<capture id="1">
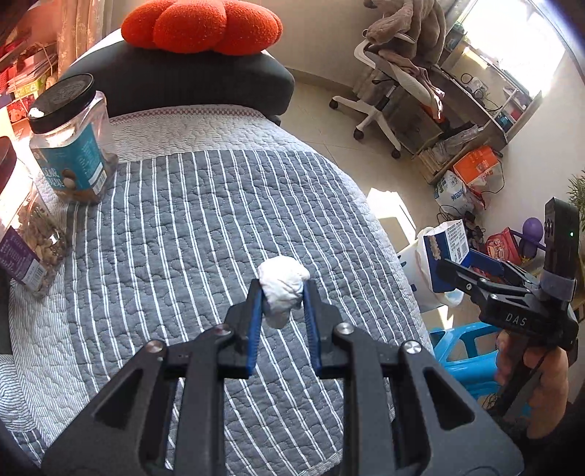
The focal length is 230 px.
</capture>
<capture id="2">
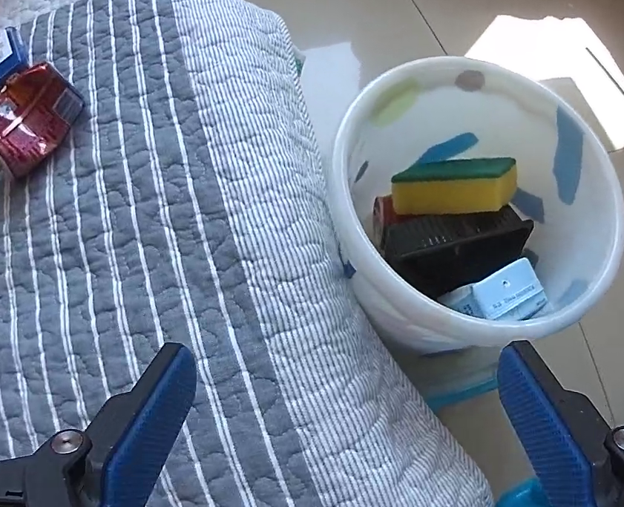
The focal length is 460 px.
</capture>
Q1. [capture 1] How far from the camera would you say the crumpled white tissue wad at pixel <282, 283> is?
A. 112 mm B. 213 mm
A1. A

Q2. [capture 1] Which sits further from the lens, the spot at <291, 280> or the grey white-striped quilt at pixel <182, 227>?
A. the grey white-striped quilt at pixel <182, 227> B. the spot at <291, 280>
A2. A

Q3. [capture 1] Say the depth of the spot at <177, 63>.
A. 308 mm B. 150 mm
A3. A

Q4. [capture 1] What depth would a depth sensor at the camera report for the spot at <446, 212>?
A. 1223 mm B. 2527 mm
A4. A

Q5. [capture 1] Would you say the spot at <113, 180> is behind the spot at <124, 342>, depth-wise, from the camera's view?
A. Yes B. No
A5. A

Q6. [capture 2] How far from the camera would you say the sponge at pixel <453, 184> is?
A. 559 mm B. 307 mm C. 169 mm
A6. B

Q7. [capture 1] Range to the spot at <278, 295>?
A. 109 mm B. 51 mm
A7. A

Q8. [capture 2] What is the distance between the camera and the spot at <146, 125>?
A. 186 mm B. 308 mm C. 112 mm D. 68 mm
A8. B

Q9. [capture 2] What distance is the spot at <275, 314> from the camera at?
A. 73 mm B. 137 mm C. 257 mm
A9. C

